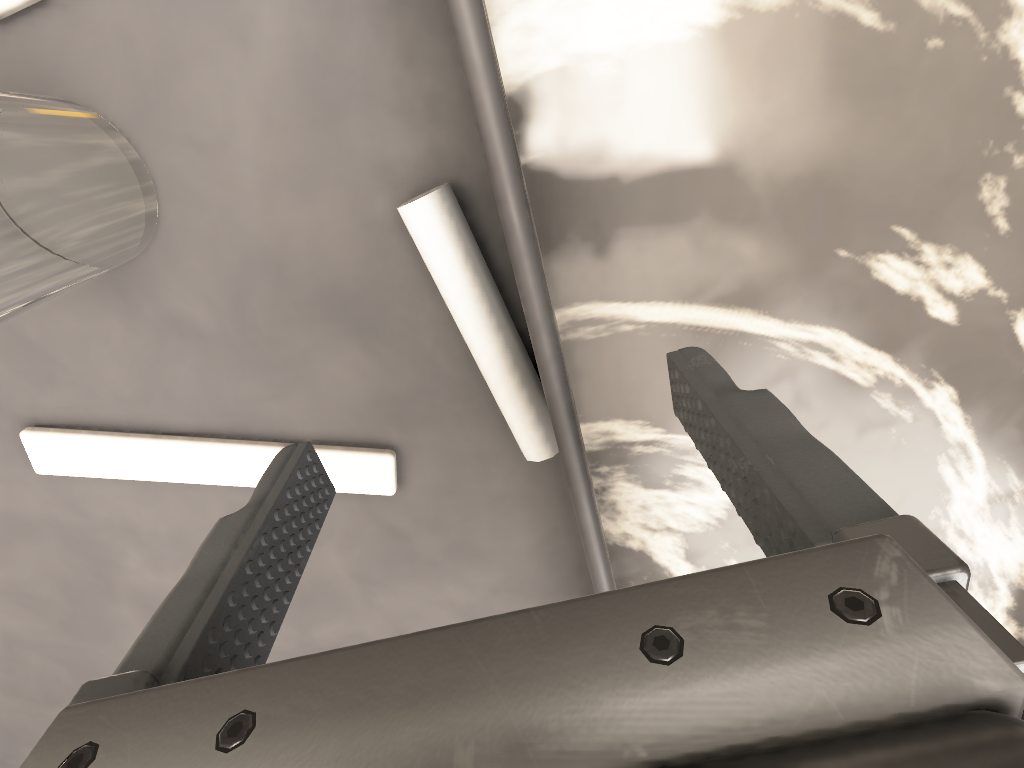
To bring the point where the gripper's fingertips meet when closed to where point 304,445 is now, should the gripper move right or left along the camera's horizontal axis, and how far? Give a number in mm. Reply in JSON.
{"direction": "left", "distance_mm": 54}

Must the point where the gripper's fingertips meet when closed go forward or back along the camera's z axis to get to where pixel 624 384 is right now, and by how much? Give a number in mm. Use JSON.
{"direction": "forward", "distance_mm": 98}

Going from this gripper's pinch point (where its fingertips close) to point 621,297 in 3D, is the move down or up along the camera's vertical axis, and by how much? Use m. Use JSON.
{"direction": "up", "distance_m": 0.051}

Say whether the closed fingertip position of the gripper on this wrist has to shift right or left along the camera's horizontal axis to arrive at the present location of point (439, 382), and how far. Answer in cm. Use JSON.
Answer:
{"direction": "left", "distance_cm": 2.8}

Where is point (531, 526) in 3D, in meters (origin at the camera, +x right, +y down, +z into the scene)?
(0.011, 0.077, 0.282)

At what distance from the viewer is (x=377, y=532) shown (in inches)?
11.23

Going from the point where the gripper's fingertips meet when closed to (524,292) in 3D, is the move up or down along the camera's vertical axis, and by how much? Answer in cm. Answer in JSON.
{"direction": "up", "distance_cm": 3.7}

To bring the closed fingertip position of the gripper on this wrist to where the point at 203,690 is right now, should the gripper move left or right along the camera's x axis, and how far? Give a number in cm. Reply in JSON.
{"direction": "left", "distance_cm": 3.4}

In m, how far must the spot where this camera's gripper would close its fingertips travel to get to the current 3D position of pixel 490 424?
0.099

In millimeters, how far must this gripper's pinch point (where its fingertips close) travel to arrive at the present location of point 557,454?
112

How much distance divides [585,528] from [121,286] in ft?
0.711

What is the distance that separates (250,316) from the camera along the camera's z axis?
0.750 feet

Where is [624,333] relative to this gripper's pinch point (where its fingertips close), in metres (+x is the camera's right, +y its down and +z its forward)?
(0.057, -0.035, 0.086)

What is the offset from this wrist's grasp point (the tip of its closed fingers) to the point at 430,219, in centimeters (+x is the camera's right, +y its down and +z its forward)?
(-2.3, -7.1, 3.4)

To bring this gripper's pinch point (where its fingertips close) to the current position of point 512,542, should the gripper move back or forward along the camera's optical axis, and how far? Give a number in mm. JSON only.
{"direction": "forward", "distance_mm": 134}

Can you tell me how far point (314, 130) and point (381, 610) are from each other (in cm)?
26.0

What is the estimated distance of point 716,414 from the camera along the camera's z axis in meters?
0.114

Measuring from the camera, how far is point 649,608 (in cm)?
6.2

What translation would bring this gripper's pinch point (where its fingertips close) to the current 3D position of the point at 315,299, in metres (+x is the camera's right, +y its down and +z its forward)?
(-0.079, -0.049, 0.071)

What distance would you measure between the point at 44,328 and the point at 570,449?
0.241 meters
